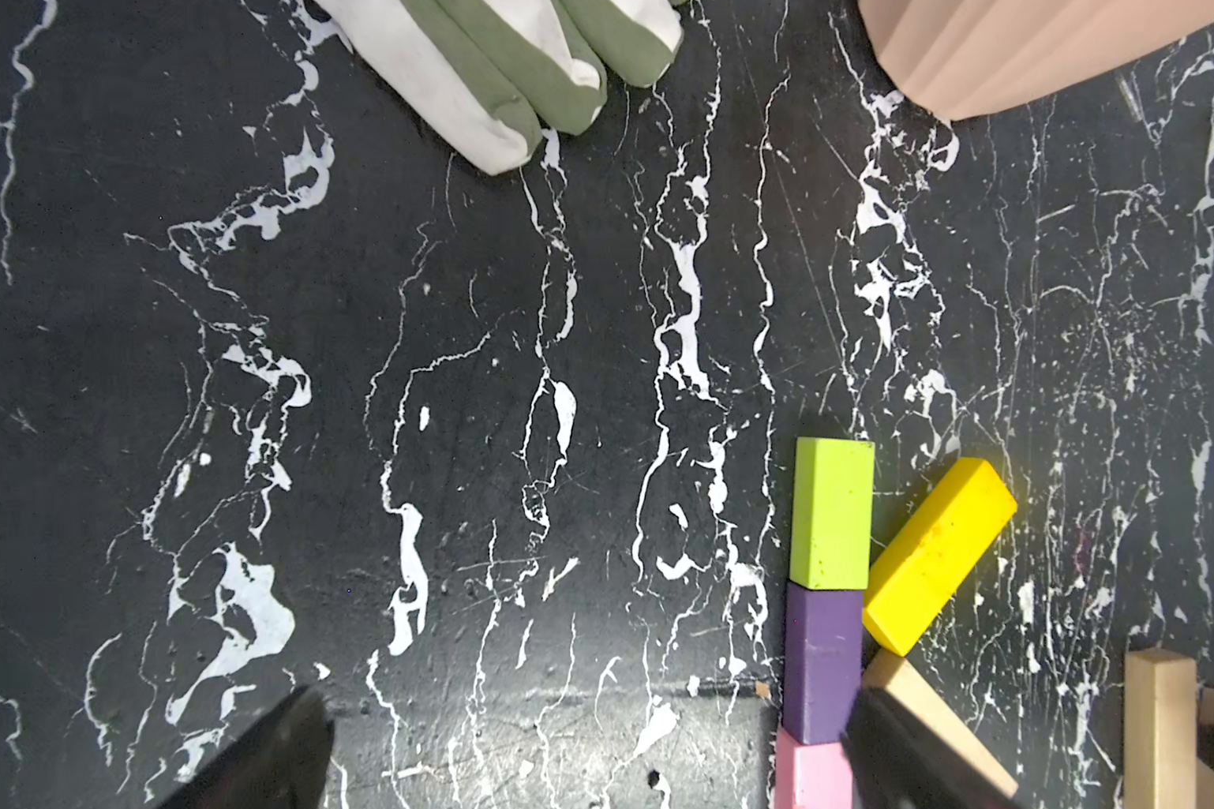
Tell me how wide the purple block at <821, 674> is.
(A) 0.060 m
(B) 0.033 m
(B)
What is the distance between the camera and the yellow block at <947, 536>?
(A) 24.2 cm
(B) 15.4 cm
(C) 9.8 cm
(A)
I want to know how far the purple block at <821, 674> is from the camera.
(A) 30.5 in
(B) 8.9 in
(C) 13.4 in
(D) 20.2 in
(B)
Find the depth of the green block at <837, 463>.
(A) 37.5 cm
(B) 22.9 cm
(B)
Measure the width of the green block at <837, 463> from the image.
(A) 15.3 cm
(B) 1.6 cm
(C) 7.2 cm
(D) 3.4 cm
(D)
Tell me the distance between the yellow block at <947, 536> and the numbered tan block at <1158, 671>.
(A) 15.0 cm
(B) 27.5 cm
(A)
